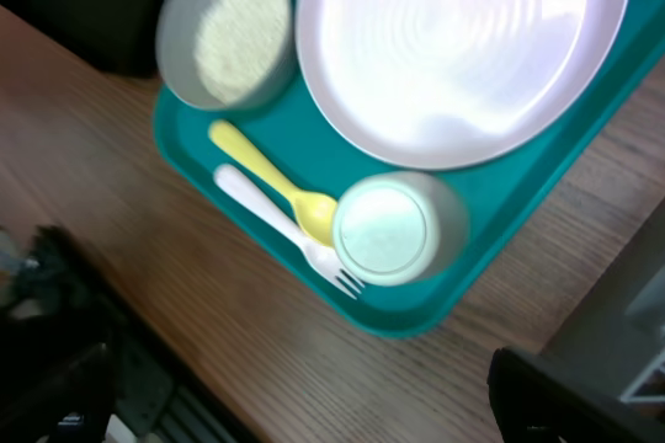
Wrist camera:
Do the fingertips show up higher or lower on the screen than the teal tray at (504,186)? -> lower
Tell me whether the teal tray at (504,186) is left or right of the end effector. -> right
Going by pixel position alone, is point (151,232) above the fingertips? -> yes
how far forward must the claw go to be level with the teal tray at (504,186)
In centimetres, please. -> 17.0 centimetres
